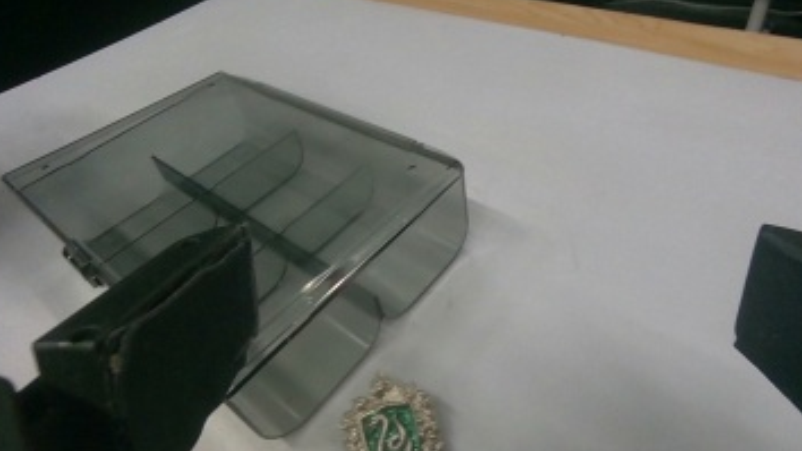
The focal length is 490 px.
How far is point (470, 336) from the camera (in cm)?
20.1
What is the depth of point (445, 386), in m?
0.187
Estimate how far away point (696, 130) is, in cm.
27.7
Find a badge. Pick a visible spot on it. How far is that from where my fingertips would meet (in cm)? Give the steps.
Where the fingertips would meet: at (484, 243), depth: about 11.2 cm
Badge: at (393, 431), depth: about 16.8 cm
Forward = object depth - fingertip depth = 16.8 - 11.2 = 5.6 cm
Right of the fingertips: about -2.7 cm
Down from the fingertips: about 6.8 cm
Total distance = sqrt(forward^2 + right^2 + down^2) = sqrt(5.6^2 + (-2.7)^2 + 6.8^2) = 9.2 cm
